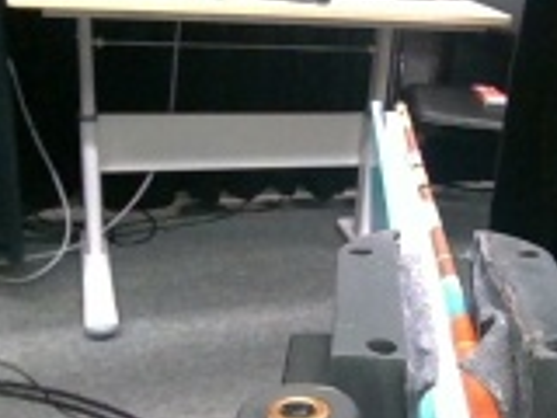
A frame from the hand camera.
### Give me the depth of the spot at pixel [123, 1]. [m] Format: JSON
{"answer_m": 1.47}

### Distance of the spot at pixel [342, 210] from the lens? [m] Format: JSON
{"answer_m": 2.48}

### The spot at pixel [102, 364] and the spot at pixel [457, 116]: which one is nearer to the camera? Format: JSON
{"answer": "spot at pixel [102, 364]"}

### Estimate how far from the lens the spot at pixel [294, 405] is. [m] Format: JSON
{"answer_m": 0.07}

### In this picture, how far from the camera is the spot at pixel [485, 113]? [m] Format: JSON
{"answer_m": 2.14}

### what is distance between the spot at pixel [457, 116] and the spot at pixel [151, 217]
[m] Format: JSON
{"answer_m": 0.94}

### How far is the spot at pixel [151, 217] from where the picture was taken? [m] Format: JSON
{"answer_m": 2.31}

